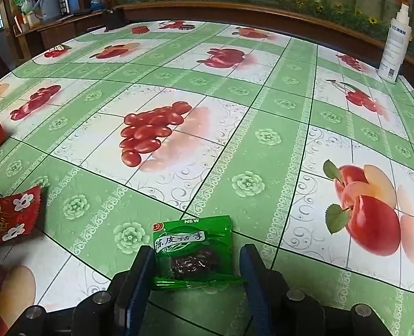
(1) Quick one: depth of the table at [266, 140]? Roughly is fine.
Solution: 195 mm
(2) Is the green snack packet at [193, 253] at less than 200 mm from the camera?
Solution: Yes
(3) Given the spot at pixel [220, 54] and the red snack packet at [8, 214], return the one closer to the camera.
Solution: The red snack packet at [8, 214]
(4) From the camera, how far is the spot at pixel [312, 306]? Roughly is fine.
Solution: 67 mm
(5) Find the difference in distance from the camera, the spot at pixel [264, 118] versus the spot at pixel [141, 244]. Roughly is fine.
Solution: 90 mm
(6) What's the camera's distance to the spot at pixel [222, 115]? Roughly is fine.
Solution: 218 mm
(7) Estimate the distance that separates the table at [266, 140] and the spot at pixel [79, 109]. Roughly is fine.
Solution: 198 mm
